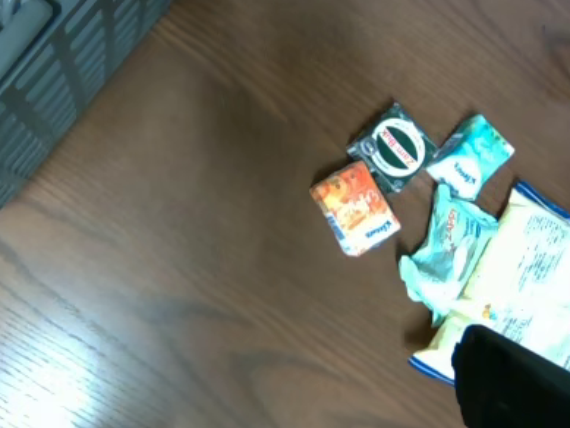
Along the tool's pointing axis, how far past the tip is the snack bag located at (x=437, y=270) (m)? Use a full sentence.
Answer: The along-axis distance from the fingertips to the snack bag located at (x=437, y=270) works out to 0.289 m.
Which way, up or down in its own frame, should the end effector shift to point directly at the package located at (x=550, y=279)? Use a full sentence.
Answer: For pointing at the package located at (x=550, y=279), the required vertical shift in gripper coordinates is down.
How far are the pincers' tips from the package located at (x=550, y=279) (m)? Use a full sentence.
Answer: From the end effector fingertips to the package located at (x=550, y=279) it is 0.442 m.
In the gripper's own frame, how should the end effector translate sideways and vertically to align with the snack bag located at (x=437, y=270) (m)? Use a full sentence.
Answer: To center the snack bag located at (x=437, y=270) on the tool axis, the gripper moves 0.201 m right and 0.191 m down.
